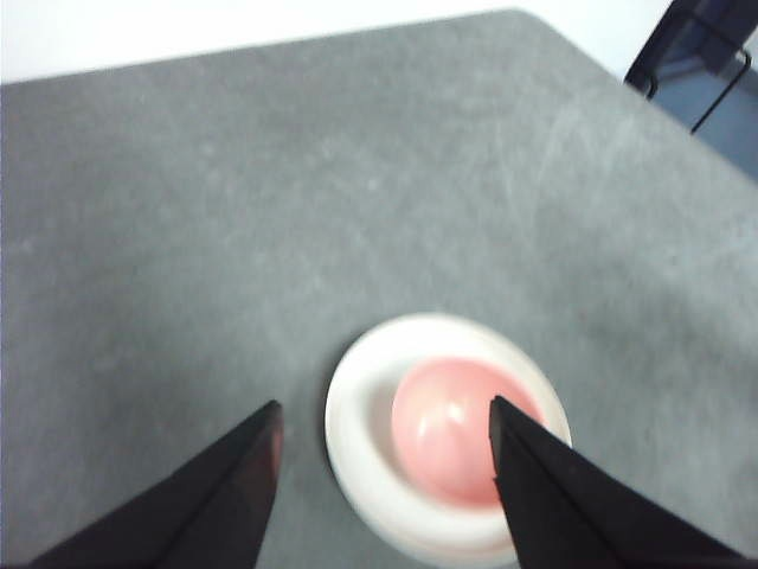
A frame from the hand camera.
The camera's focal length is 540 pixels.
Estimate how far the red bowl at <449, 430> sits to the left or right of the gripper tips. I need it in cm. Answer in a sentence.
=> The left/right displacement of the red bowl at <449, 430> relative to the tool tip is 4.9 cm to the right.
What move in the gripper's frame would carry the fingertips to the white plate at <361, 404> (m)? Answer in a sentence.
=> The hand-frame displacement from the fingertips to the white plate at <361, 404> is 0.022 m to the left, 0.172 m down and 0.269 m forward.
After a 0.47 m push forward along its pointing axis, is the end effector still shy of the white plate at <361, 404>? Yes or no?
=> no
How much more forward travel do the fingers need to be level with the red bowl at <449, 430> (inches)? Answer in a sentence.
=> The forward offset of the red bowl at <449, 430> from the gripper's fingertips along the tool axis is 10.5 in.
